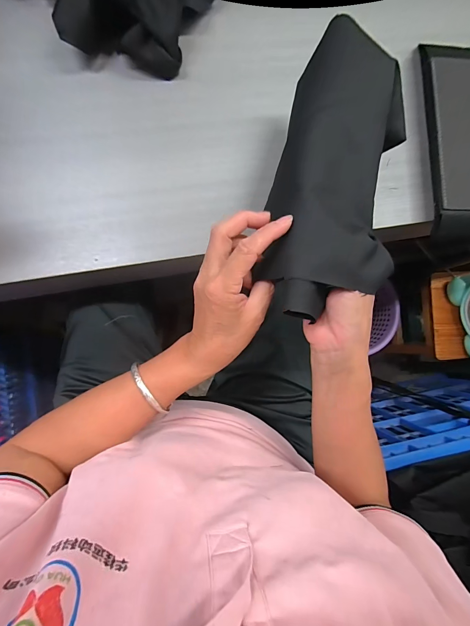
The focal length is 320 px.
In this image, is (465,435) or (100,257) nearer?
(100,257)

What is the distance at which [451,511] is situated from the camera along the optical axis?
56.7 cm

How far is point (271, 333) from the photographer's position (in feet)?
1.638

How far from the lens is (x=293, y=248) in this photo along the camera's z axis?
276mm

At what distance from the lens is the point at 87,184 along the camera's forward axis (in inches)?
16.11

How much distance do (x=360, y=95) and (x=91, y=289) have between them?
0.453 meters

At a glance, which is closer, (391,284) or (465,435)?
(465,435)

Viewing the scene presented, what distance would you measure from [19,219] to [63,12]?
0.238 metres

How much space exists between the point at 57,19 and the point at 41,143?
13.4 centimetres

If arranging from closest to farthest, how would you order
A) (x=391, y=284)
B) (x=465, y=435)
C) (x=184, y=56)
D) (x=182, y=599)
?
1. (x=182, y=599)
2. (x=184, y=56)
3. (x=465, y=435)
4. (x=391, y=284)

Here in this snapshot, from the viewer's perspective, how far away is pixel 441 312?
0.805m

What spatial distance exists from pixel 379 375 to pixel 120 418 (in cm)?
120.4

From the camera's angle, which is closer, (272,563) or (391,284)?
(272,563)

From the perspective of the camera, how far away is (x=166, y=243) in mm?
421

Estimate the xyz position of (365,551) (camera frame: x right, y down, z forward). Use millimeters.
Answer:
(91, 167, 222)

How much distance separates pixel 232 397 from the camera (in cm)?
53.4

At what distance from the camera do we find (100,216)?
16.22 inches

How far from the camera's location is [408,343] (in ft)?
3.879

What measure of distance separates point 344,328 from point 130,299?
36.3cm

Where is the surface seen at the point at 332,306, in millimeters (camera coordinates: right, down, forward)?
(91, -6, 298)

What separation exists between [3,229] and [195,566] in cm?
41.2

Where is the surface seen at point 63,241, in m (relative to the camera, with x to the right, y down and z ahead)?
(-0.217, -0.090, 0.401)

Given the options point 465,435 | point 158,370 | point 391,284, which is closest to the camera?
point 158,370
